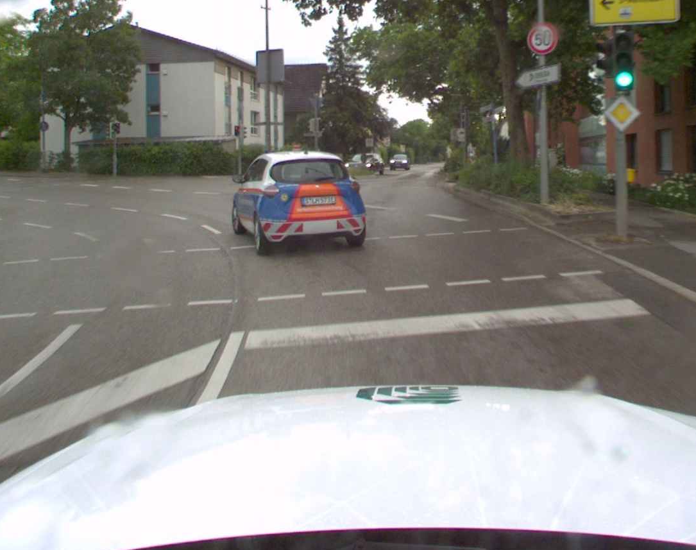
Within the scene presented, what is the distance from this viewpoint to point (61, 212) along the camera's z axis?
17.4 m

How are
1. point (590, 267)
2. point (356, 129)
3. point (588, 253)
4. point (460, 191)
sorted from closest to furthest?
point (590, 267), point (588, 253), point (460, 191), point (356, 129)

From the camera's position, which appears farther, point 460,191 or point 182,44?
point 182,44

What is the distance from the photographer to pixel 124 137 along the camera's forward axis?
42.1 metres

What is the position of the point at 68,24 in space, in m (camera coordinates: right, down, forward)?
(-16.66, -14.74, 36.45)

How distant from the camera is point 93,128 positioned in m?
37.4

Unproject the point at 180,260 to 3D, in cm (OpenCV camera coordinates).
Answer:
(-245, -26, 956)

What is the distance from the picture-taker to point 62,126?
44701 millimetres

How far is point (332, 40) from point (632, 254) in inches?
2317

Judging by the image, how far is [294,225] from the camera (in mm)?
8933

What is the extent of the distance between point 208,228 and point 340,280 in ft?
20.3

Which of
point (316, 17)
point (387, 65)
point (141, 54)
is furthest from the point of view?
point (387, 65)

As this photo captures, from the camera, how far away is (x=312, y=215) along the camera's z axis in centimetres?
895

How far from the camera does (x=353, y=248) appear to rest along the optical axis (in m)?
9.49

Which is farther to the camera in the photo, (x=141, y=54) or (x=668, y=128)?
(x=141, y=54)

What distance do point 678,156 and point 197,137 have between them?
29240 mm

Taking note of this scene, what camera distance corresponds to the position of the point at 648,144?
2227 centimetres

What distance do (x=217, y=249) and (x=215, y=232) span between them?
2.06m

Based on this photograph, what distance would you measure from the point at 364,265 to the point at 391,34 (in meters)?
35.1

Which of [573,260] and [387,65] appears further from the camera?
[387,65]

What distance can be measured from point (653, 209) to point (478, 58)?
28.5 feet

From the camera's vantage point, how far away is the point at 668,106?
20930 mm

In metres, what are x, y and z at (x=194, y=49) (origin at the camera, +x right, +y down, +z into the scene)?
(-10.62, -15.36, 41.94)
